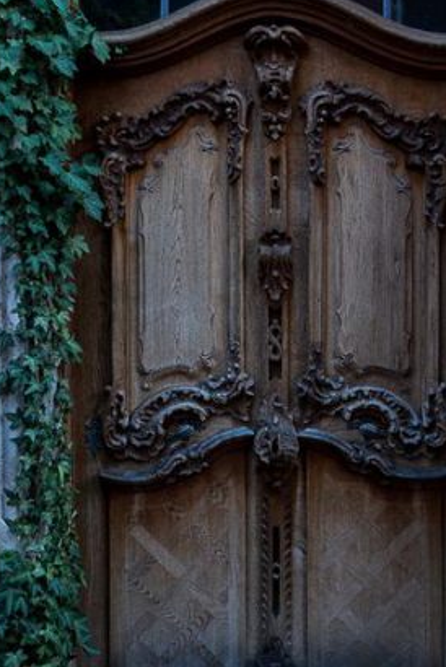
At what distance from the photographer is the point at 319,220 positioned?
12.0ft

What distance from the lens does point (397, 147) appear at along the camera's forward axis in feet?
11.9

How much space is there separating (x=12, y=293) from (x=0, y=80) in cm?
67

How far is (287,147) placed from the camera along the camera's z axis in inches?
144

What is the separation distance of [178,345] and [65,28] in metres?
1.13

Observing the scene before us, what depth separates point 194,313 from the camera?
3.72m

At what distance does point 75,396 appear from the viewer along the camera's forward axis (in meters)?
3.76

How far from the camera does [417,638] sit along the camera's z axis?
3.85m

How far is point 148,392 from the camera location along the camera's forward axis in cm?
377

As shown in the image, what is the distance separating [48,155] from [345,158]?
40.0 inches

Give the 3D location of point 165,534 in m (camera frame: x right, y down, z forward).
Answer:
(-0.20, 0.69, 3.85)

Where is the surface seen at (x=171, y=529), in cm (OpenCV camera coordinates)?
(-17, 67, 385)

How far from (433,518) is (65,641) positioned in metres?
1.30

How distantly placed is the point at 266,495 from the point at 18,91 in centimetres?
159

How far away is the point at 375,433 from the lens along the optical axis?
3.73m

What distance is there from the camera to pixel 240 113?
142 inches

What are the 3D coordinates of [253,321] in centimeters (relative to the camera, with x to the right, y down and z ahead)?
(11, -5, 373)

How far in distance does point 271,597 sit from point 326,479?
0.45 m
